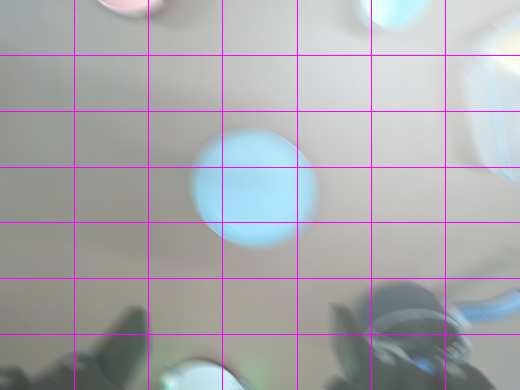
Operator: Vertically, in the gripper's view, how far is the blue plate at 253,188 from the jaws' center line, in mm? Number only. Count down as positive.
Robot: -31
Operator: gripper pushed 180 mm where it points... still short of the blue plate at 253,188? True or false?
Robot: true
